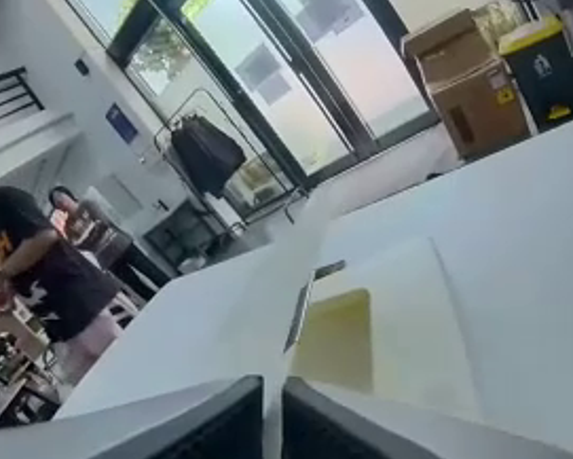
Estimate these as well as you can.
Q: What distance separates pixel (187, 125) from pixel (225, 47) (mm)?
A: 860 millimetres
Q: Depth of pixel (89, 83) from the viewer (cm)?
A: 316.3 centimetres
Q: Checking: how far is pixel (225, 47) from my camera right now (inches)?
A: 111.0 inches
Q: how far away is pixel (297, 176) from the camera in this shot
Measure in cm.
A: 335.6 centimetres
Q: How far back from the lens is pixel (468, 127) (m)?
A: 1.800 metres
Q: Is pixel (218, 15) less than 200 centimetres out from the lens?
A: no
